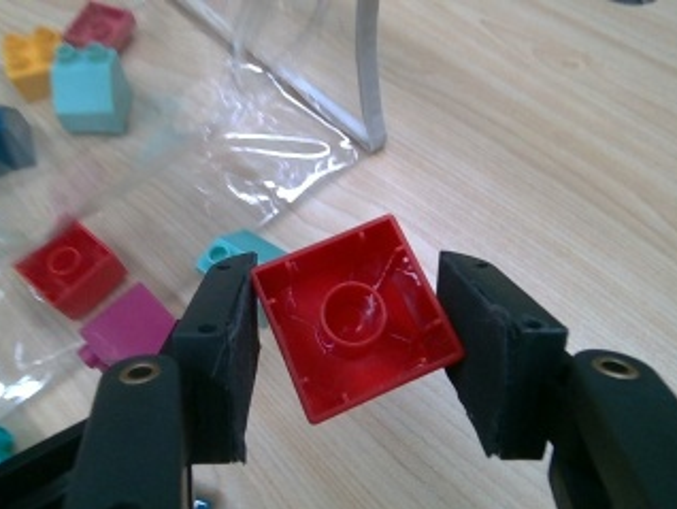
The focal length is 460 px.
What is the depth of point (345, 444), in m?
0.18
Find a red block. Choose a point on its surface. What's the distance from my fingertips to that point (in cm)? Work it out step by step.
Where the fingertips would meet: pixel (344, 291), depth ≈ 11.2 cm
Red block: pixel (356, 314), depth ≈ 9.6 cm
Forward = object depth - fingertip depth = 9.6 - 11.2 = -1.6 cm
Right of the fingertips ≈ 0.1 cm
Down from the fingertips ≈ 0.4 cm
Straight-line distance = √(forward² + right² + down²) = √((-1.6)² + 0.1² + 0.4²) = 1.7 cm
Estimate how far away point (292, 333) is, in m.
0.10
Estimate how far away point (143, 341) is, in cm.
16.8
